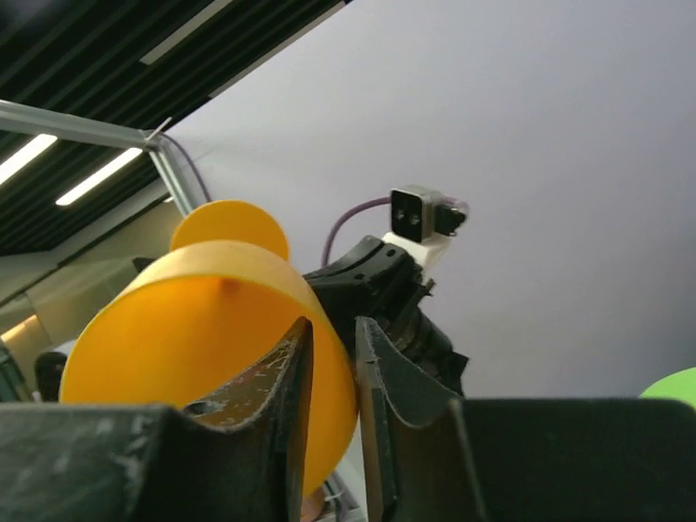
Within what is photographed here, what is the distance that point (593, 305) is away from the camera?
0.761 meters

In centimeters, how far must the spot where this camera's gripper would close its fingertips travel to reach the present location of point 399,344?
20.1

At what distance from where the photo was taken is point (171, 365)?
6.00 inches

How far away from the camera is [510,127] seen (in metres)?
0.754

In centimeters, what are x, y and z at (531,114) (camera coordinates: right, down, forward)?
(32.1, -26.3, 74.1)

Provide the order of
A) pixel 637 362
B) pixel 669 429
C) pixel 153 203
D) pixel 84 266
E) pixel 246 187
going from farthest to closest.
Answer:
pixel 84 266 → pixel 153 203 → pixel 246 187 → pixel 637 362 → pixel 669 429

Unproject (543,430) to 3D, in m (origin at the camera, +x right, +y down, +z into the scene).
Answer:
(0.015, 0.013, 0.033)

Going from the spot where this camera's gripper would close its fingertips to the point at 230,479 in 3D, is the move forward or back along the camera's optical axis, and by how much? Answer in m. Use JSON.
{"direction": "back", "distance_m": 0.105}

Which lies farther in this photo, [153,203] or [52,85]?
[153,203]

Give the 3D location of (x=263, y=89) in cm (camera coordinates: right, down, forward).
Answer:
(-17.2, -35.9, 87.0)

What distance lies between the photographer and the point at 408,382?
0.285 feet

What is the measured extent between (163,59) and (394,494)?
2985 millimetres

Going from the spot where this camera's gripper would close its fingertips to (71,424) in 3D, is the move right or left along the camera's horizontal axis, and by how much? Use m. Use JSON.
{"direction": "left", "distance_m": 0.018}

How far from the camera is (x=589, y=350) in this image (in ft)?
2.538

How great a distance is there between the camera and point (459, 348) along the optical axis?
838mm

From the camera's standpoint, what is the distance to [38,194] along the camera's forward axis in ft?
11.375

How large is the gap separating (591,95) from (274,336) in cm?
76.6

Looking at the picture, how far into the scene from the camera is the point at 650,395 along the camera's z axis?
244 mm

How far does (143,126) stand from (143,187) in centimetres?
116.4

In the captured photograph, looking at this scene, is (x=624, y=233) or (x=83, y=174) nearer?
(x=624, y=233)

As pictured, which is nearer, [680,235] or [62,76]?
[680,235]

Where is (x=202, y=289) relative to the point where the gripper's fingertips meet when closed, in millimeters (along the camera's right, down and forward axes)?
(-53, -10, 17)

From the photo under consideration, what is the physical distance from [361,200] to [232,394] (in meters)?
0.782

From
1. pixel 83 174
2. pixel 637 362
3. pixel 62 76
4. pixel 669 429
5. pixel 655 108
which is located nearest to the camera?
pixel 669 429

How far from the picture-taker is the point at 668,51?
2.215 feet

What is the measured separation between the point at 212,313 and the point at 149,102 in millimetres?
3207

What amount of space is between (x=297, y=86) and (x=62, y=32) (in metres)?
1.849
